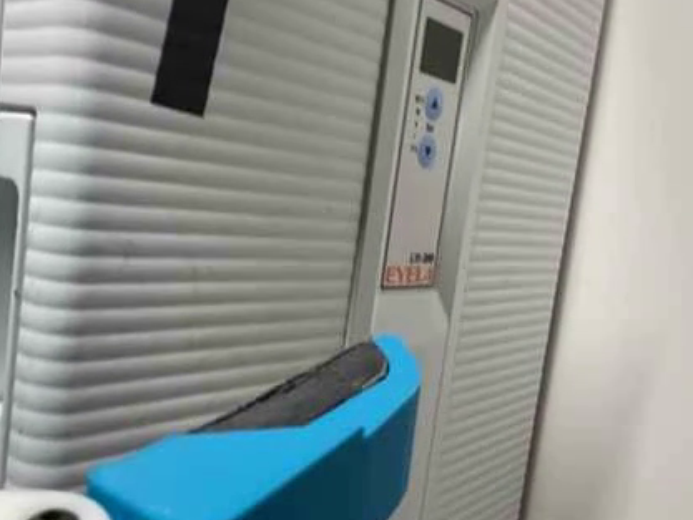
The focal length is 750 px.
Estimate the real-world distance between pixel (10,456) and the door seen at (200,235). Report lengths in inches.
about 3.2 inches

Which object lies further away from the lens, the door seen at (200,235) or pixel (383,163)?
pixel (383,163)

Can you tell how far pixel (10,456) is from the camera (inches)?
about 7.9 inches

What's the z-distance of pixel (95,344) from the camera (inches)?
about 7.9 inches

